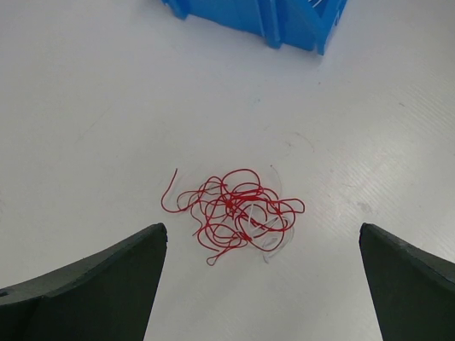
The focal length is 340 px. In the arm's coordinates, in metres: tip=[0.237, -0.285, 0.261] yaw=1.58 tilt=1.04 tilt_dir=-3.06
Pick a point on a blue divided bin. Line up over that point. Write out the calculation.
Blue divided bin: at (296, 14)
Spot straight below the gripper: (291, 237)
Gap right in the picture ≈ 0.012 m
Gap up in the picture ≈ 0.227 m
Picture right, in the arm's axes = (cos(yaw), sin(yaw)) = (cos(1.58), sin(1.58)) = (-0.009, 1.000)
Picture up, in the arm's axes = (-sin(yaw), cos(yaw)) = (-1.000, -0.009)
Move = gap right × picture right + gap up × picture up = 0.012 × (-0.009, 1.000) + 0.227 × (-1.000, -0.009) = (-0.227, 0.010) m
New position = tip + move = (0.237, -0.285) + (-0.227, 0.010) = (0.010, -0.275) m
Length of the move = √((-0.227)² + 0.010²) = 0.227 m
Already lined up (within 0.02 m)? 0.227 ≥ 0.02, so no
